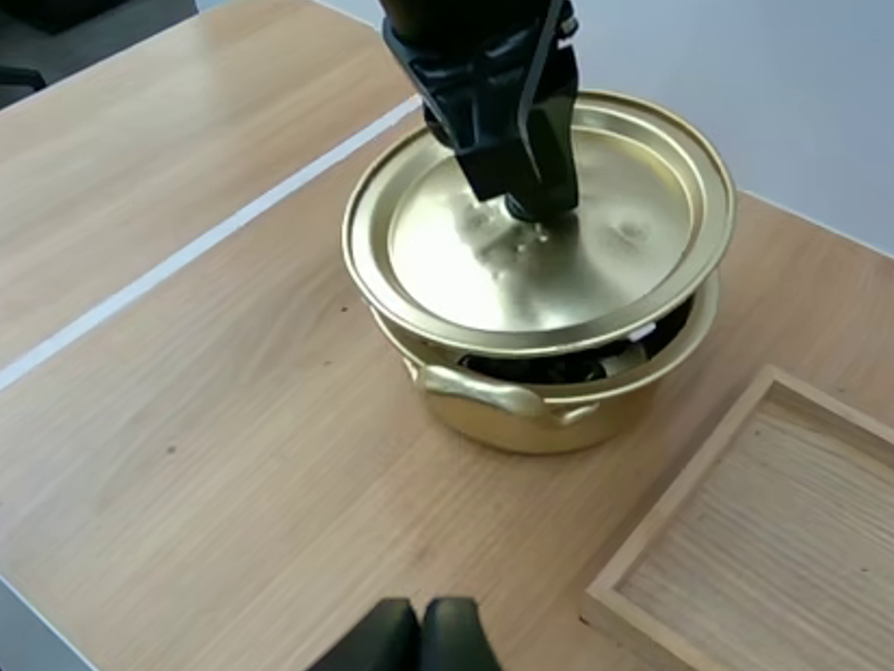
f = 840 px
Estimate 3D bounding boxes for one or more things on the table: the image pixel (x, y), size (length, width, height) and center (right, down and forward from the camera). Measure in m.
- gold metal pot: [496, 414]; [0.140, 0.050, 0.088]; [0.045, 0.036, 0.368] m

